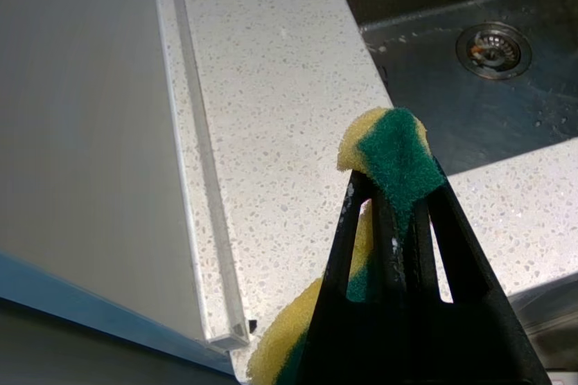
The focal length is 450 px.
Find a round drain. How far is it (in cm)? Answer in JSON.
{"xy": [491, 43], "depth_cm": 68.8}
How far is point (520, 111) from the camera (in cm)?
62.6
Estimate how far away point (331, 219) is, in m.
0.317
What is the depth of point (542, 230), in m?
0.312
